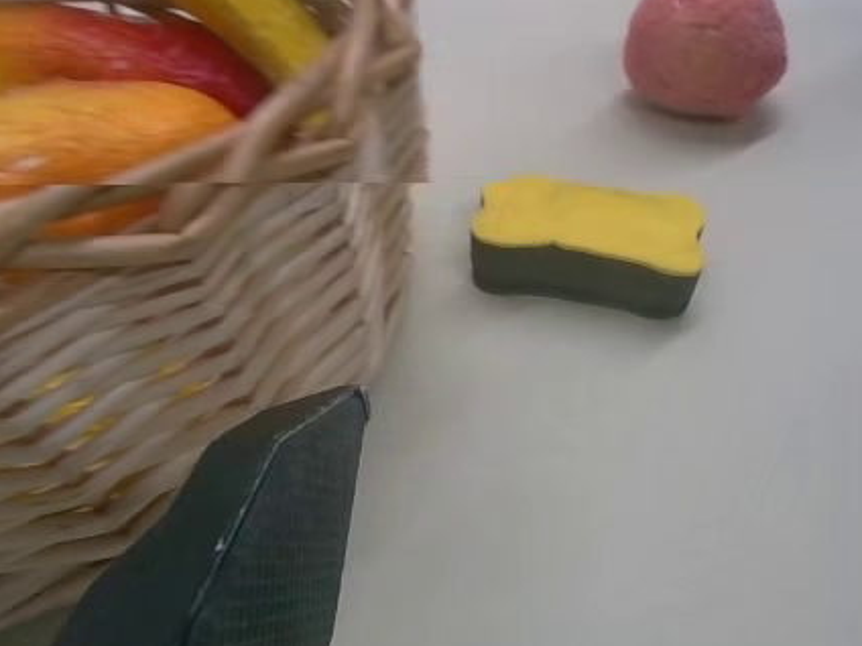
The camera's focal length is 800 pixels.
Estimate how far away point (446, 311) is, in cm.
25.3
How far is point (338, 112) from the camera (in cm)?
14.6
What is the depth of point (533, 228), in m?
0.247
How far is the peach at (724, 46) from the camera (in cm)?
30.7
